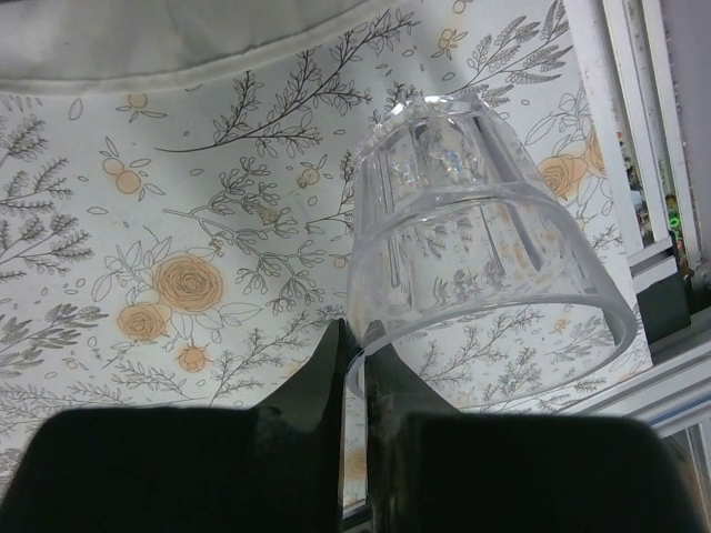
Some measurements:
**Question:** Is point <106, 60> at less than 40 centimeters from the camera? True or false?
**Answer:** true

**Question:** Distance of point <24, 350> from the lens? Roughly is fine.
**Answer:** 26 centimeters

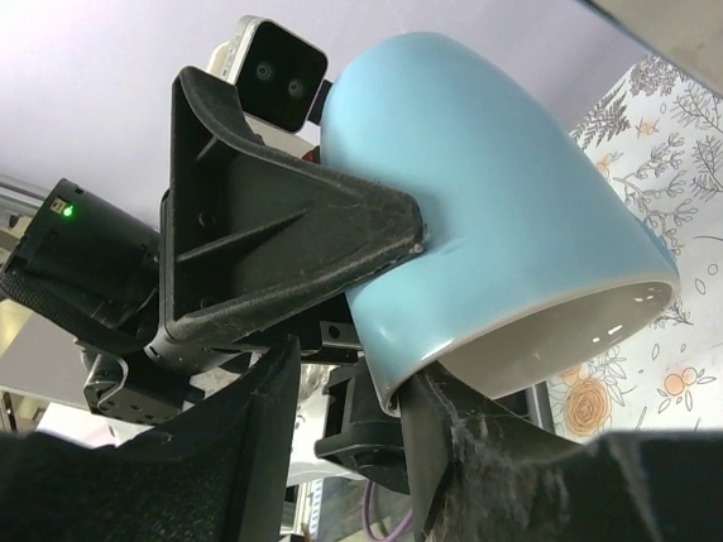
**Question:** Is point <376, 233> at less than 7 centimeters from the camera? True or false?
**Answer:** false

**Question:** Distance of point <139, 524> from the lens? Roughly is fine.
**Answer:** 4 centimeters

